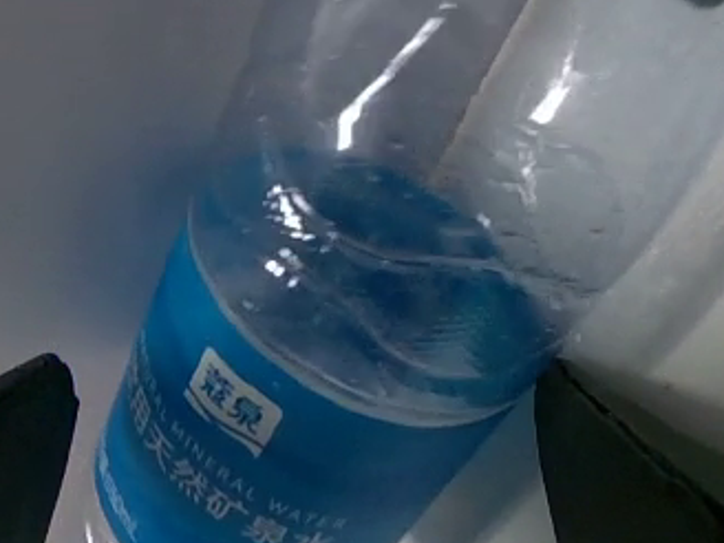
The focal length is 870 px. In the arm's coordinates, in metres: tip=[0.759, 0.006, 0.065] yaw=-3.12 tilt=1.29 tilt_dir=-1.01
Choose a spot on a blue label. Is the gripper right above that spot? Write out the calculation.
Blue label: at (299, 469)
Going straight down, the gripper lands at: (306, 380)
Gap right in the picture ~ 0.014 m
Gap up in the picture ~ -0.013 m
Picture right, in the arm's axes = (cos(yaw), sin(yaw)) = (cos(-3.12), sin(-3.12)) = (-1.000, -0.022)
Picture up, in the arm's axes = (-sin(yaw), cos(yaw)) = (0.022, -1.000)
Move = gap right * picture right + gap up * picture up = 0.014 * (-1.000, -0.022) + (-0.013) * (0.022, -1.000) = (-0.014, 0.013) m
Goal = tip + move = (0.759, 0.006) + (-0.014, 0.013) = (0.745, 0.019) m
Length of the move = sqrt((-0.014)**2 + 0.013**2) = 0.019 m
Lined up (within 0.02 m)? 0.019 < 0.02, so yes
